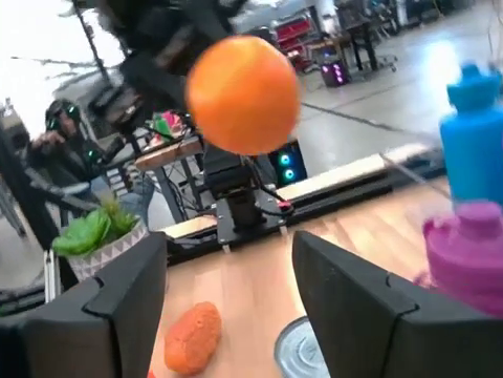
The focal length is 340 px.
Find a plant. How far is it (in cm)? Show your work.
Location: (92, 231)
Opposite edges: (58, 253), (125, 211)
Apparent size = √((125 - 58)² + (253 - 211)²) = 79 px
Actual size ≈ 11.8 cm
Distance = focal length × actual size / apparent size = 340 × 11.8 / 79 = 50.8 cm
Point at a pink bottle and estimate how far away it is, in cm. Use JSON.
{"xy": [481, 243], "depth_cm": 15.7}
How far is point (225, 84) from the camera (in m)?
0.211
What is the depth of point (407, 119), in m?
3.348
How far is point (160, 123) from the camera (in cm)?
207.9
